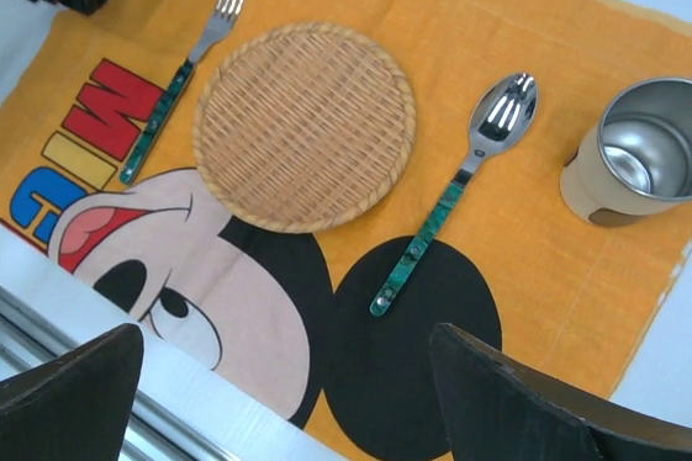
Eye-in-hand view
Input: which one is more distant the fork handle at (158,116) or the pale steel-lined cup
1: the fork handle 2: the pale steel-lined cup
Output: 1
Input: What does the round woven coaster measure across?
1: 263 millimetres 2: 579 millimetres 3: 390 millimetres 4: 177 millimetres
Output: 4
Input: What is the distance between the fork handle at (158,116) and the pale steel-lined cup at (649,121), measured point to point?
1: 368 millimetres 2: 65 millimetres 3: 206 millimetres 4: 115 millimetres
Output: 1
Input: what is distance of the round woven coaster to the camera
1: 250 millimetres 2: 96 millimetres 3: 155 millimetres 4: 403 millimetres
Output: 4
